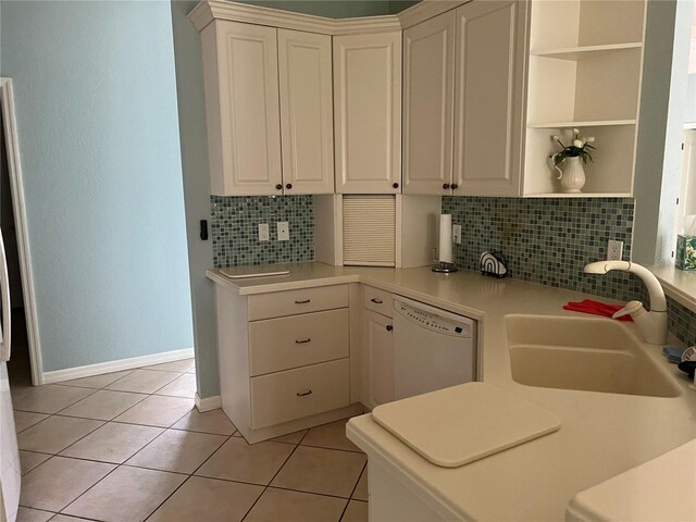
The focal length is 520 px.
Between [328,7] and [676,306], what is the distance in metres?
2.63

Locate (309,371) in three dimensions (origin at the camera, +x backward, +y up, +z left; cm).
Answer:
(-288, -61, 21)

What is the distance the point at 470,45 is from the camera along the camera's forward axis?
8.17 feet

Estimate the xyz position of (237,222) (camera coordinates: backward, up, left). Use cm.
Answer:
(-319, 24, 68)

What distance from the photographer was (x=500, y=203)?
2.82 meters

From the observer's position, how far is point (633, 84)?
2.13 m

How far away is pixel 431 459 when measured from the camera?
0.94 m

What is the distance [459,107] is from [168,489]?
231 centimetres

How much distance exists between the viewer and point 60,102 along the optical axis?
11.6 ft

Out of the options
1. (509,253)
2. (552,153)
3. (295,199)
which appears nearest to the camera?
(552,153)

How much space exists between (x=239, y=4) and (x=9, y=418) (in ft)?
7.31

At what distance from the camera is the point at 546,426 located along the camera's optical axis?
3.43 feet

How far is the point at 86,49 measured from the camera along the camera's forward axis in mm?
3598

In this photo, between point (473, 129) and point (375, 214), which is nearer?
point (473, 129)

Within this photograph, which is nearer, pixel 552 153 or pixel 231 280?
pixel 552 153

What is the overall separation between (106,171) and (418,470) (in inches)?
140

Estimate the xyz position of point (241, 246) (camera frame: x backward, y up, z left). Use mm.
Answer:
(-3227, 91, 657)

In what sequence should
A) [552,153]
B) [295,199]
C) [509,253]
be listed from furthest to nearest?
1. [295,199]
2. [509,253]
3. [552,153]

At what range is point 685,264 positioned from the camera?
201 cm

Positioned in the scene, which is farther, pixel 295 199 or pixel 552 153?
pixel 295 199

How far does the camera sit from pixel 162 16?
3857mm

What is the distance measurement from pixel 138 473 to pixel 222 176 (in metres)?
1.58

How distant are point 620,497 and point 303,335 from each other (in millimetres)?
2222
